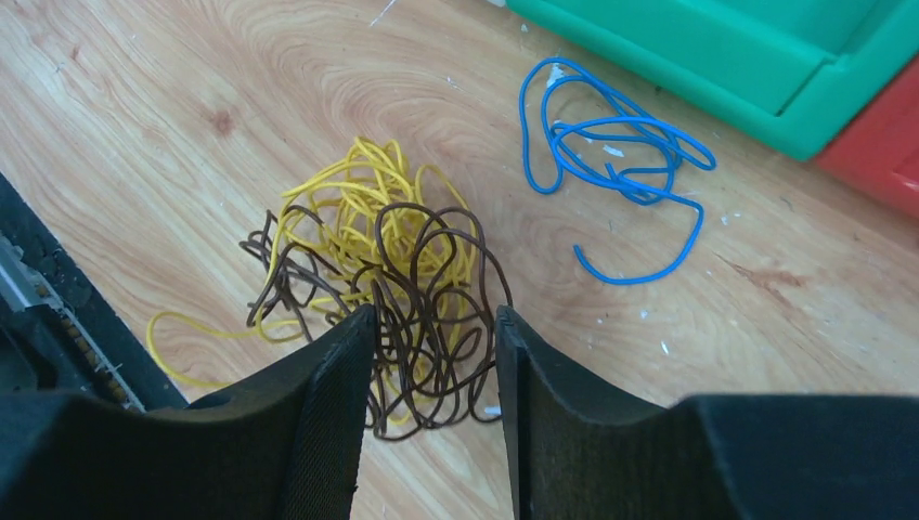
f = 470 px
Could the gripper sweep through the whole right half of the photo and hit the part of the green plastic bin at (779, 64)? Yes.
Which half of the photo would you search to find the part of the red plastic bin at (869, 156), right or left? Right.
